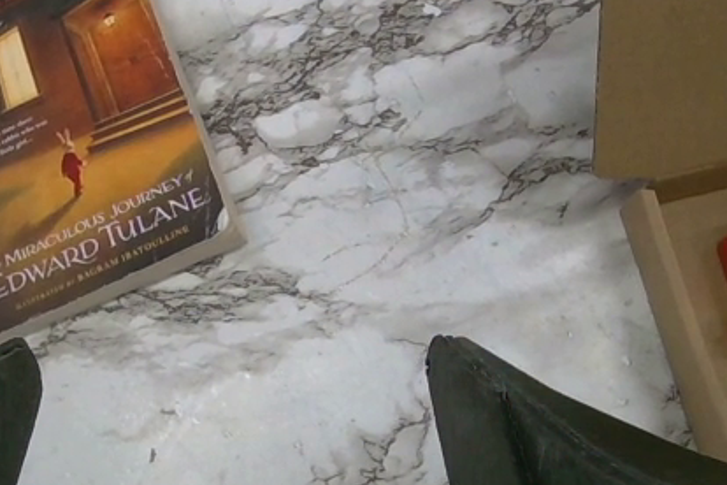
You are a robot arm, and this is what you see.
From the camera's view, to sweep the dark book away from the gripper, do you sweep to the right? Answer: No.
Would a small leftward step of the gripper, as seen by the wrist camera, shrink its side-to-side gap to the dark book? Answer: Yes.
